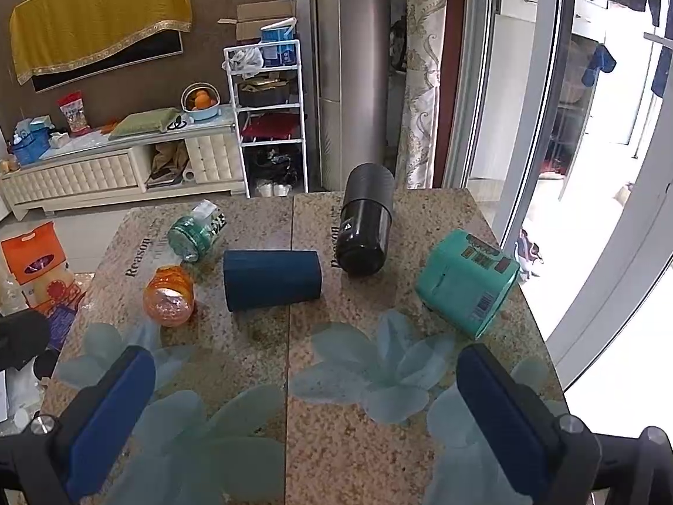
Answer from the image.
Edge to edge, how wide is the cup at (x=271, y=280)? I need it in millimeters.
roughly 69 mm
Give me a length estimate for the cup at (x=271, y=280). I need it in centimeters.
My estimate is 11.6 cm.
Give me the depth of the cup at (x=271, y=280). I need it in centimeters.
I'd say 41.7 cm.
